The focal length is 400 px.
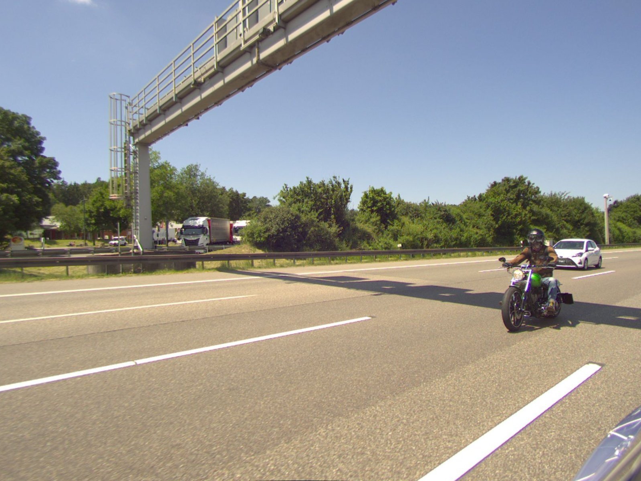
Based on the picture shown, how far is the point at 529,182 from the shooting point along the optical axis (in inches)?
2419

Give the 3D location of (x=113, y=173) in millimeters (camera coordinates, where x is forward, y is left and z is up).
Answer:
(16413, 8729, 2705)

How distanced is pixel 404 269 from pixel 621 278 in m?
7.92

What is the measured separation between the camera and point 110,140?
1685 cm

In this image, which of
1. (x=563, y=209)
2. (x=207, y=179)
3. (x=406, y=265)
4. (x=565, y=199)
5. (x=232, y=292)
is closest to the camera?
(x=232, y=292)

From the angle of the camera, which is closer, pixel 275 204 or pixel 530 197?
pixel 275 204

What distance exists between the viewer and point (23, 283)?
12188mm

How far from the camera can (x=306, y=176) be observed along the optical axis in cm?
3125

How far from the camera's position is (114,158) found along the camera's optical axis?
53.9 feet

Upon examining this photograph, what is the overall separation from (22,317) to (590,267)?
875 inches

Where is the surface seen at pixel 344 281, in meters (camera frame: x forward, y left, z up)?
(13.28, -0.80, -1.32)

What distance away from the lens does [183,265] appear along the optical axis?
18.0 meters

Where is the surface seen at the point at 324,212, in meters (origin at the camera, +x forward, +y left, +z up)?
(32.54, -0.29, 2.19)

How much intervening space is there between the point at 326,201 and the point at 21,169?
42663mm

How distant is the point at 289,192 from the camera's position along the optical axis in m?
31.2

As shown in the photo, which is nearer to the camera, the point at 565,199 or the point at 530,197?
the point at 530,197

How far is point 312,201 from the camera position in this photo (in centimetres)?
3248

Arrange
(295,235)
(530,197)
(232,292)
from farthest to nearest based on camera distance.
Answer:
(530,197)
(295,235)
(232,292)

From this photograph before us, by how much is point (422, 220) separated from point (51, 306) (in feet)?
120

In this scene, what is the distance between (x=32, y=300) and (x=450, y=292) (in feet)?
34.3

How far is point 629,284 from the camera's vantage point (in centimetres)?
1340

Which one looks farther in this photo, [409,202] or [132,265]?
[409,202]

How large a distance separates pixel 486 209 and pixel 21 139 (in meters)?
61.4
